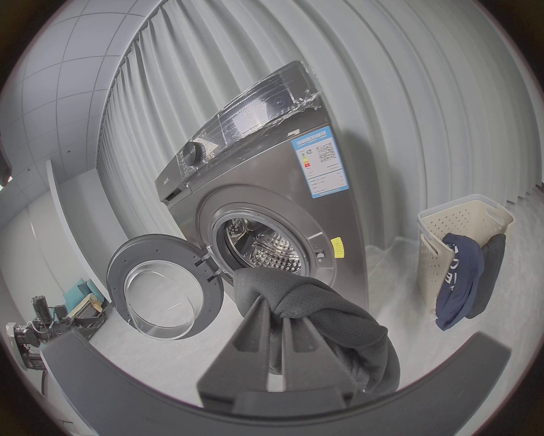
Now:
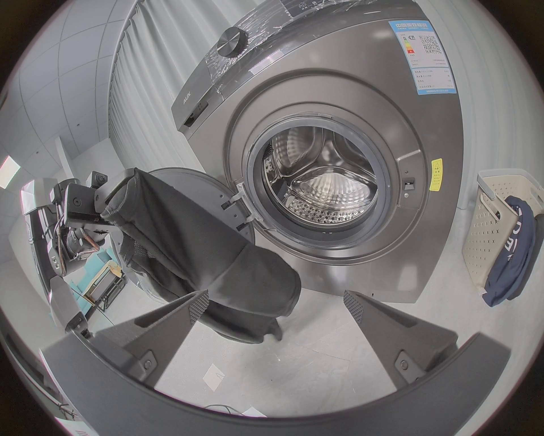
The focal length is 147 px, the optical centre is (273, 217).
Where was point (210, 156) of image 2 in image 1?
[185, 224]
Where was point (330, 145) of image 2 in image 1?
hidden
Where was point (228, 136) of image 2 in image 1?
[197, 214]
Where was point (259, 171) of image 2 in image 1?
[222, 238]
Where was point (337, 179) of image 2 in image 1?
hidden
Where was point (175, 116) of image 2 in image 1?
[158, 189]
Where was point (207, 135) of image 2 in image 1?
[182, 210]
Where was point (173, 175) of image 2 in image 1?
[158, 241]
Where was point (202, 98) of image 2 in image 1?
[176, 187]
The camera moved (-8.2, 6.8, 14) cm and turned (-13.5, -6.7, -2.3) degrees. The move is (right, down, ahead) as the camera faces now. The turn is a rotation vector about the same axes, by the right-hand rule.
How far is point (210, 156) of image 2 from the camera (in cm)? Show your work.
Same point in image 1: (185, 224)
Lens distortion: too large to triangulate
Estimated depth ~ 37.9 cm
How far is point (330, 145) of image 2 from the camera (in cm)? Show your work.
Same point in image 1: hidden, so can't triangulate
Estimated depth ~ 47.3 cm
